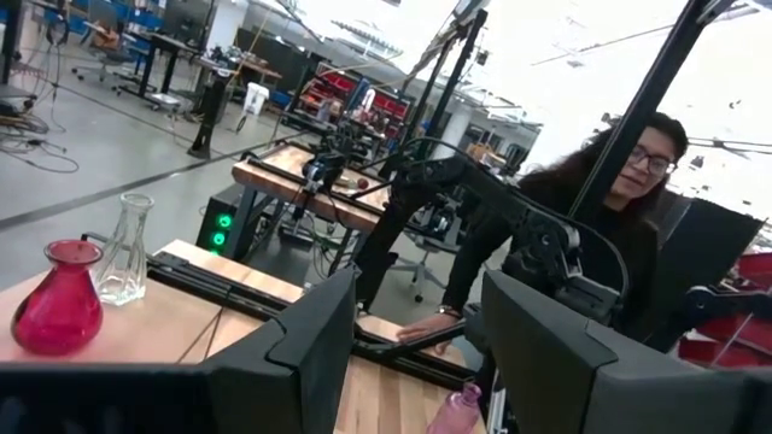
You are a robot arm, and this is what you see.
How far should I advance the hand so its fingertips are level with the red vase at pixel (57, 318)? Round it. 21 centimetres.
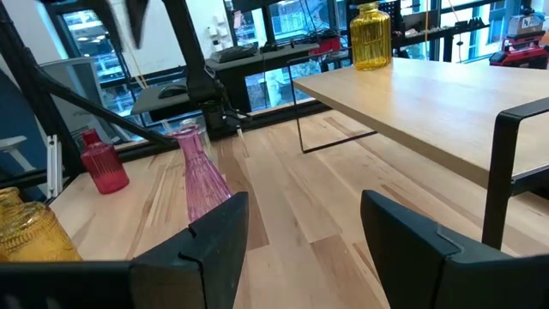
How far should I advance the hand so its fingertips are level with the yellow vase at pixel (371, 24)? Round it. 37 centimetres.
